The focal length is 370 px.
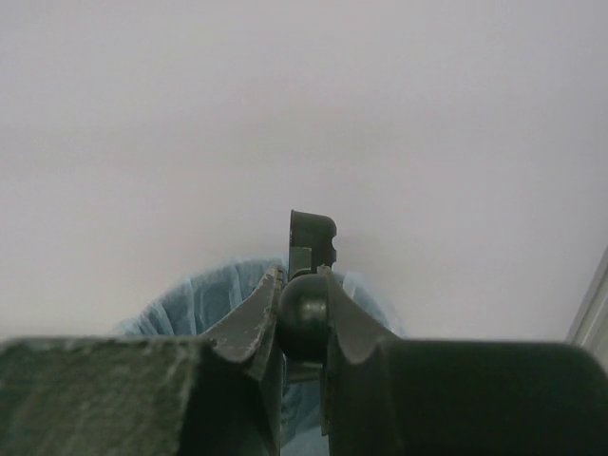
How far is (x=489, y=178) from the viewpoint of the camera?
0.379m

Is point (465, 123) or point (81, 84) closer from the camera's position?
point (465, 123)

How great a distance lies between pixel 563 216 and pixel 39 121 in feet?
1.937

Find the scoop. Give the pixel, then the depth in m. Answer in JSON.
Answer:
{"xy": [313, 239], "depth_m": 0.203}

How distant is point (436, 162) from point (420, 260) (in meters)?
0.127

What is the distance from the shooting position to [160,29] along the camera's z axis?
35.0 centimetres

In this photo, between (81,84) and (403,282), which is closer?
(81,84)

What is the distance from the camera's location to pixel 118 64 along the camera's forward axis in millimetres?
372

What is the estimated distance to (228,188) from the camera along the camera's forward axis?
0.432 meters

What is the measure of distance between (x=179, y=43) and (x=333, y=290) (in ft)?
1.109

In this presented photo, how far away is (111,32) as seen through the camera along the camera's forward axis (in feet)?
1.171

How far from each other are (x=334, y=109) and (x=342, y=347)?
0.329 metres

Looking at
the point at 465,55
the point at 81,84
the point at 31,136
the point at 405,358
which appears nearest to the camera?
the point at 405,358

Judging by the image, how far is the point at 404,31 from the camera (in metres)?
0.322

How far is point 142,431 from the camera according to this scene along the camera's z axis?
30mm

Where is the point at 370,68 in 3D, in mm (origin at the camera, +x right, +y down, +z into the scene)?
(60, -150, 342)

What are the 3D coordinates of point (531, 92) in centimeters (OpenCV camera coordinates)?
(20.5, -12.5, 33.2)

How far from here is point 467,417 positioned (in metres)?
0.030
